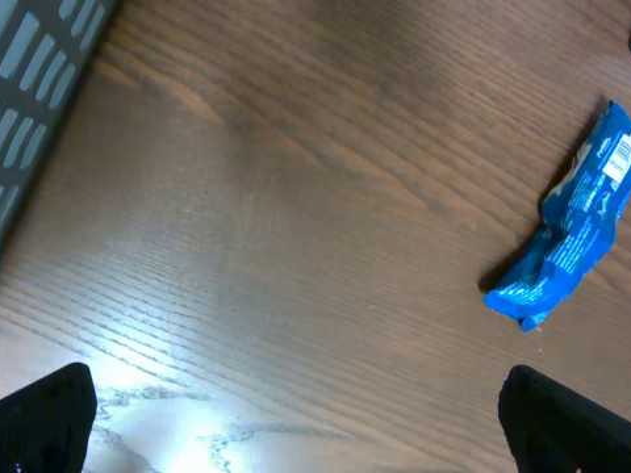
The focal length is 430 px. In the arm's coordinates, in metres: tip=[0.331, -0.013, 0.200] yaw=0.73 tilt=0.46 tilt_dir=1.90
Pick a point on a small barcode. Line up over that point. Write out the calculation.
Small barcode: at (621, 162)
Where the gripper would land: (235, 276)
Error right in the picture ≈ 0.274 m
Error up in the picture ≈ 0.084 m
Picture right, in the arm's axes = (cos(yaw), sin(yaw)) = (cos(0.73), sin(0.73)) = (0.745, 0.667)
Picture up, in the arm's axes = (-sin(yaw), cos(yaw)) = (-0.667, 0.745)
Move = error right × picture right + error up × picture up = 0.274 × (0.745, 0.667) + 0.084 × (-0.667, 0.745) = (0.148, 0.245) m
Goal = tip + move = (0.331, -0.013) + (0.148, 0.245) = (0.479, 0.232) m
Length of the move = √(0.148² + 0.245²) = 0.286 m
Lined up already (within 0.02 m)? 0.286 ≥ 0.02, so no
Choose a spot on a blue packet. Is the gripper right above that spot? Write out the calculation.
Blue packet: at (585, 202)
Where the gripper would land: (235, 276)
Error right in the picture ≈ 0.243 m
Error up in the picture ≈ 0.054 m
Picture right, in the arm's axes = (cos(yaw), sin(yaw)) = (cos(0.73), sin(0.73)) = (0.745, 0.667)
Picture up, in the arm's axes = (-sin(yaw), cos(yaw)) = (-0.667, 0.745)
Move = error right × picture right + error up × picture up = 0.243 × (0.745, 0.667) + 0.054 × (-0.667, 0.745) = (0.145, 0.202) m
Goal = tip + move = (0.331, -0.013) + (0.145, 0.202) = (0.476, 0.189) m
Length of the move = √(0.145² + 0.202²) = 0.249 m
Lined up (within 0.02 m)? 0.249 ≥ 0.02, so no
